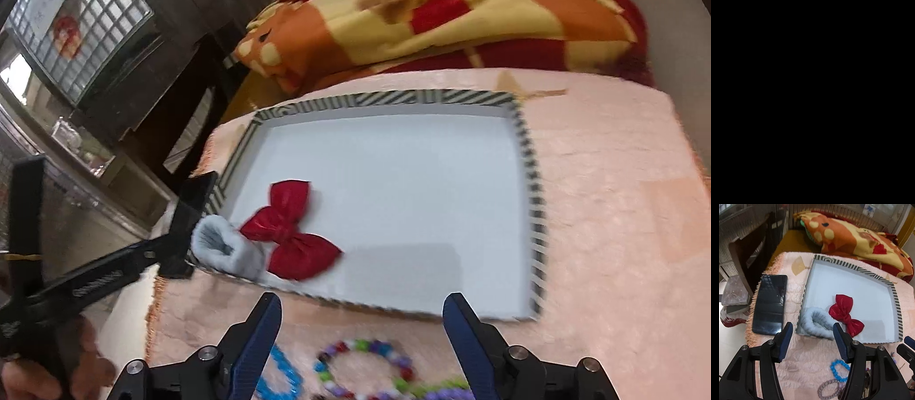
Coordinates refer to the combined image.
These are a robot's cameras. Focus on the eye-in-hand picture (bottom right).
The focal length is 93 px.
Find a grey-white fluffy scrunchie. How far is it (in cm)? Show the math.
Pixel: (815, 322)
Endpoints: (815, 336), (821, 307)
Size in the image = sqrt((821 - 815)**2 + (336 - 307)**2) = 30 px
Real size ~ 5.3 cm
Depth = focal length * real size / size in the image = 93 * 5.3 / 30 = 16.4 cm
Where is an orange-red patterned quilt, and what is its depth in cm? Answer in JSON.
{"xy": [858, 243], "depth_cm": 23.2}
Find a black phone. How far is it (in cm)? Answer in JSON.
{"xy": [770, 303], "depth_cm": 20.4}
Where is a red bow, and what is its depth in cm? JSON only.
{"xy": [845, 314], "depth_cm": 20.0}
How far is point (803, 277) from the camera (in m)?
0.253
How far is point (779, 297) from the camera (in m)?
0.214
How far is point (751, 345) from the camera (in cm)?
16.2
